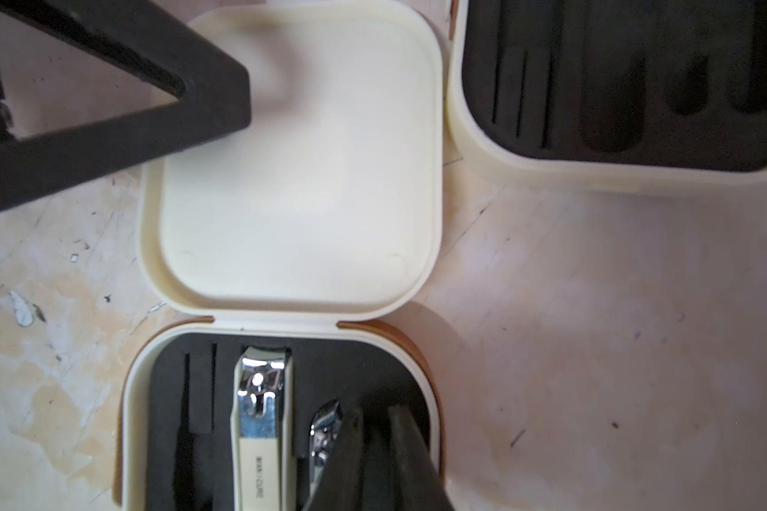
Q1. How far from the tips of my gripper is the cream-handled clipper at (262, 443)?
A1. The cream-handled clipper at (262, 443) is located 3.6 centimetres from the end effector's fingertips.

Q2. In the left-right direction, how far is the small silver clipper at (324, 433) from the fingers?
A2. The off-center distance of the small silver clipper at (324, 433) from the gripper centerline is 1.6 centimetres left.

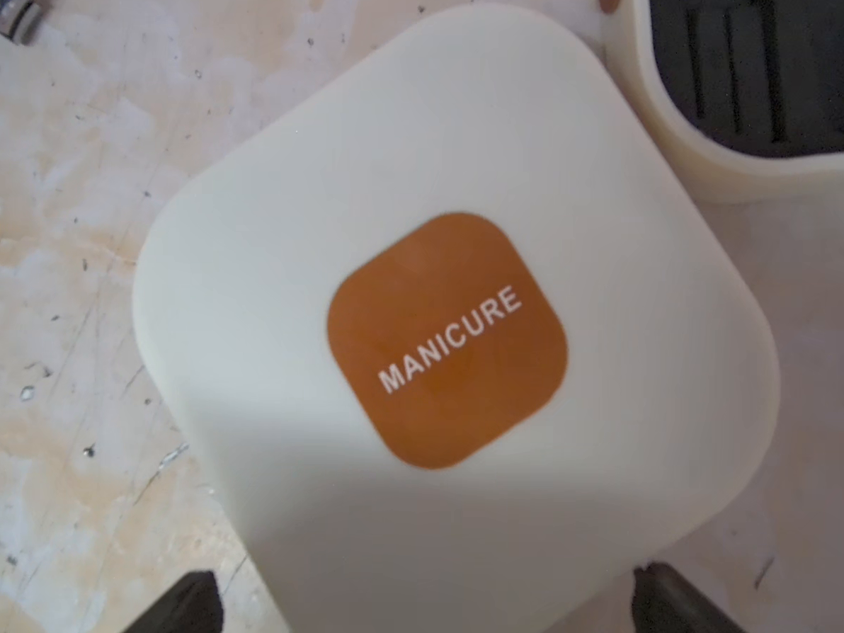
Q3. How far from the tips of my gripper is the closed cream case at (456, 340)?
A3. The closed cream case at (456, 340) is located 5.1 centimetres from the end effector's fingertips.

